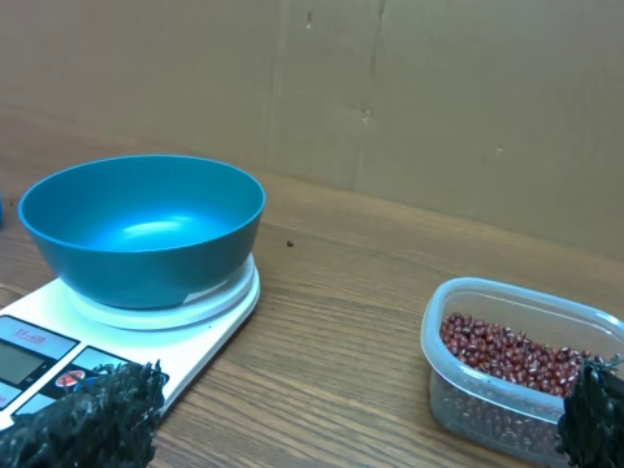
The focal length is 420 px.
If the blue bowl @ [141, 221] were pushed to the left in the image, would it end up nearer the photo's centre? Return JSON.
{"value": "no"}

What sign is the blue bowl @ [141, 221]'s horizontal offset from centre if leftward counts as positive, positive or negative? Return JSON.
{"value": "positive"}

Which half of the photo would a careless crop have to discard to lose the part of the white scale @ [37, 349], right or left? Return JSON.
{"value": "left"}

